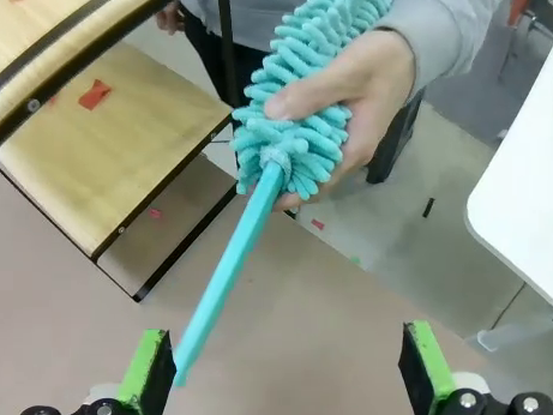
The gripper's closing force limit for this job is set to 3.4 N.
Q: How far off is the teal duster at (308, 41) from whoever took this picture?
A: roughly 27.9 cm
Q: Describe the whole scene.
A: A person in a grey top holds a fluffy teal duster by its head, with its handle pointing down toward two gripper fingers with green pads. A wooden shelf unit with a black frame stands on the left, and a white surface is on the right. Small scraps of red and dark material are scattered around.
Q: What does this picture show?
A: A person holds out a fluffy teal duster, handle first, toward a gripper beside a wooden shelf unit.
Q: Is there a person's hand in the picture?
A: Yes, a person's hand is in view.
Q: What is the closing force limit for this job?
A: 3.4 N
